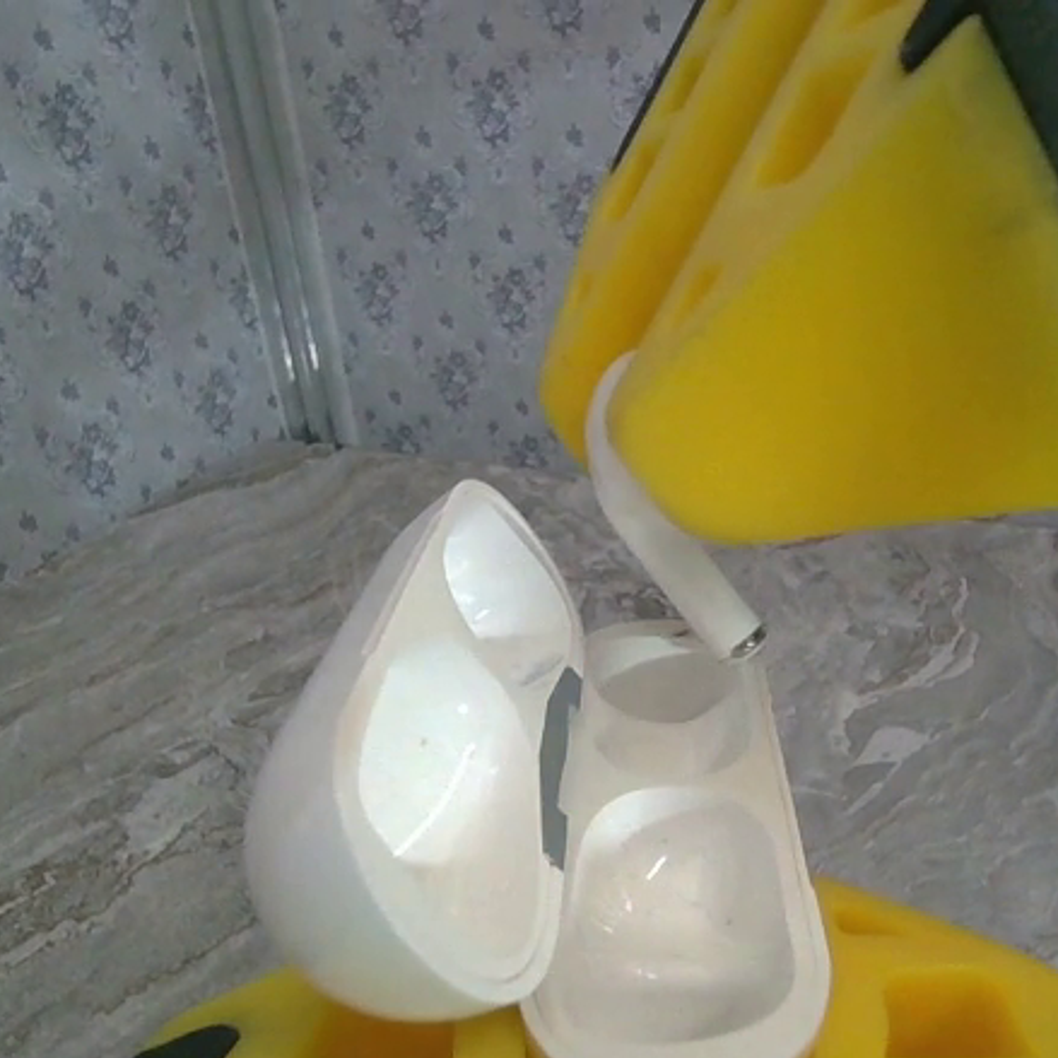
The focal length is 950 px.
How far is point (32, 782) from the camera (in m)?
0.39
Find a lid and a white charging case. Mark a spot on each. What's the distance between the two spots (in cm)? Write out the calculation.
Lid: at (403, 868), depth: about 5.3 cm
White charging case: at (473, 842), depth: about 6.4 cm
Offset across the image: about 0.2 cm
Depth offset = 6.4 - 5.3 = 1.1 cm
Distance = sqrt(offset across the image^2 + depth offset^2) = sqrt(0.2^2 + 1.1^2) = 1.1 cm
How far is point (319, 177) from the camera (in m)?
0.70
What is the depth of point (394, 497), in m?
0.63
